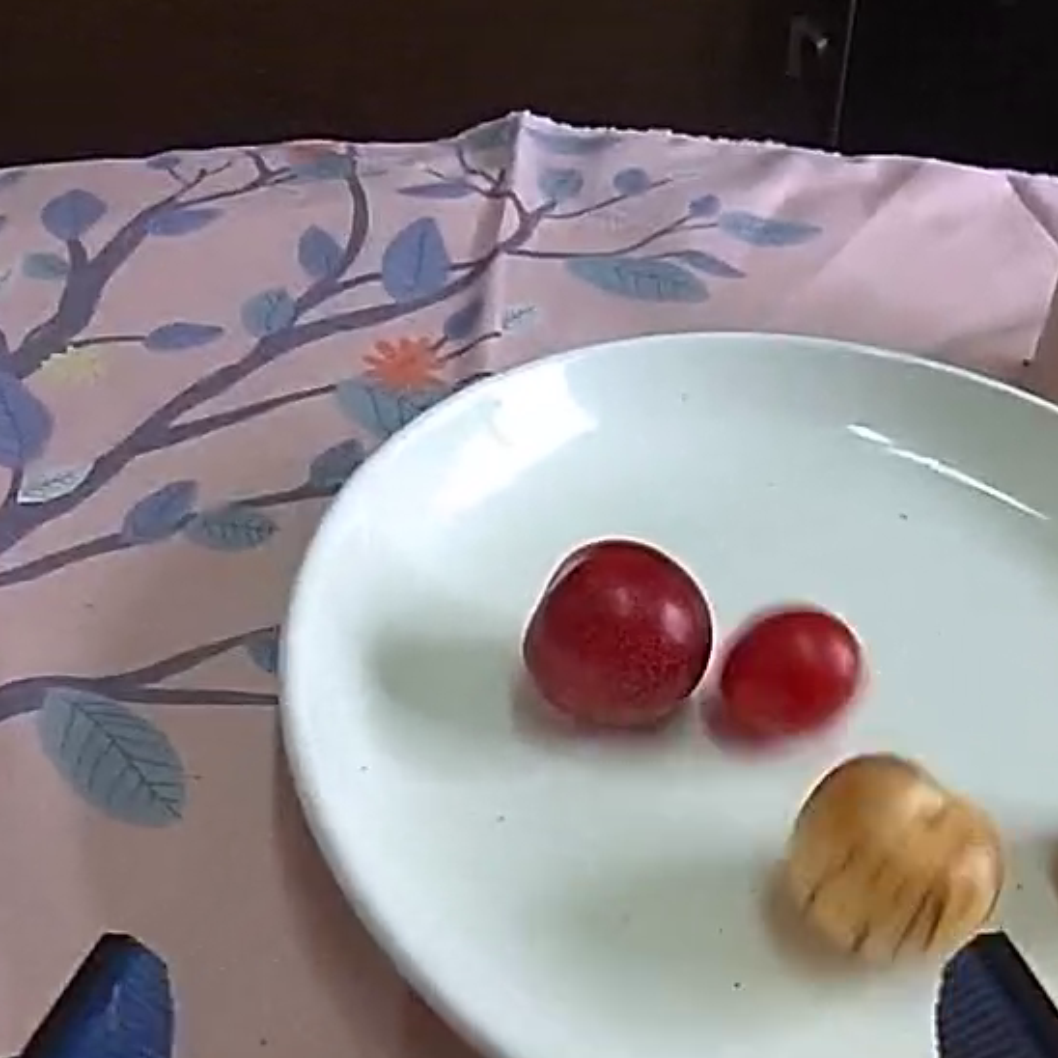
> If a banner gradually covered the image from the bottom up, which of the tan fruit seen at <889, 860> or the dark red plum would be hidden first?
the tan fruit
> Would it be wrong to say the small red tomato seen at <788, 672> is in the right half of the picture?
no
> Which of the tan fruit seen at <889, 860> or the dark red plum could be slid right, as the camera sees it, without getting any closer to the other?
the tan fruit
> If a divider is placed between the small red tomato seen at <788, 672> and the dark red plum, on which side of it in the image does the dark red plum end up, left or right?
left
